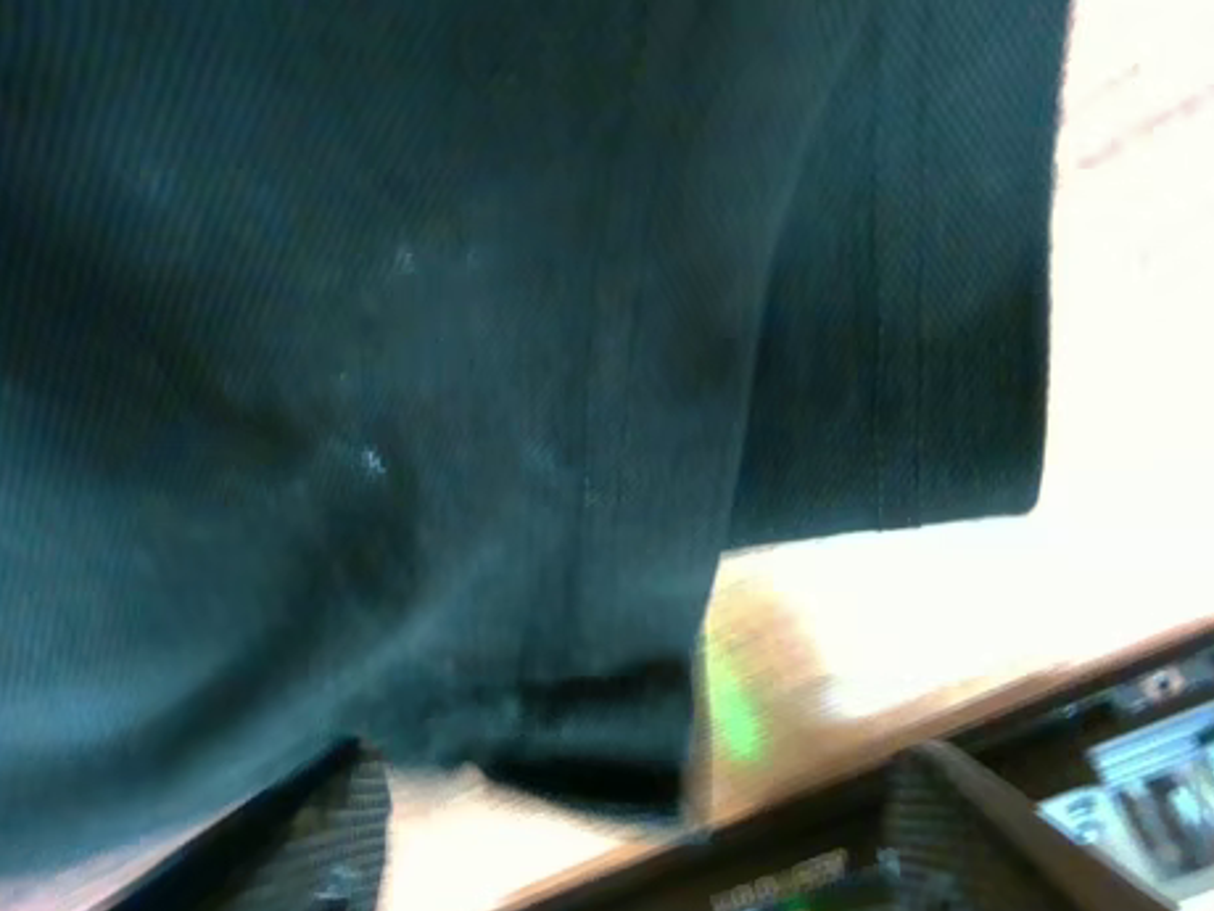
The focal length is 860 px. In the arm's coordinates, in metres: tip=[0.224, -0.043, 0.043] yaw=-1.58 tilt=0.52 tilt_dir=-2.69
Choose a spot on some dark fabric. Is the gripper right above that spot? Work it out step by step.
Dark fabric: pixel (386, 315)
Spot straight below the gripper: (574, 532)
Error right in the image ≈ -0.017 m
Error up in the image ≈ 0.032 m
Image right, in the arm's axes = (cos(yaw), sin(yaw)) = (cos(-1.58), sin(-1.58)) = (-0.009, -1.000)
Image up, in the arm's axes = (-sin(yaw), cos(yaw)) = (1.000, -0.009)
Move = error right × image right + error up × image up = -0.017 × (-0.009, -1.000) + 0.032 × (1.000, -0.009) = (0.032, 0.017) m
Goal = tip + move = (0.224, -0.043) + (0.032, 0.017) = (0.256, -0.026) m
Length of the move = √(0.032² + 0.017²) = 0.036 m
Lined up (within 0.02 m)? 0.036 ≥ 0.02, so no
